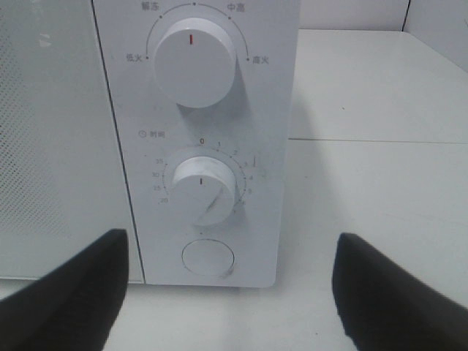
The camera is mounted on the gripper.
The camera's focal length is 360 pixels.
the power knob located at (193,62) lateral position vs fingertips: left by 17 mm
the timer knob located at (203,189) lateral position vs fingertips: left by 15 mm
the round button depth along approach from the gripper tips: 106 mm
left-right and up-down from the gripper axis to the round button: left by 15 mm, down by 77 mm
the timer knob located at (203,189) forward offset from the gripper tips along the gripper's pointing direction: 77 mm
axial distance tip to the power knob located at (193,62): 64 mm
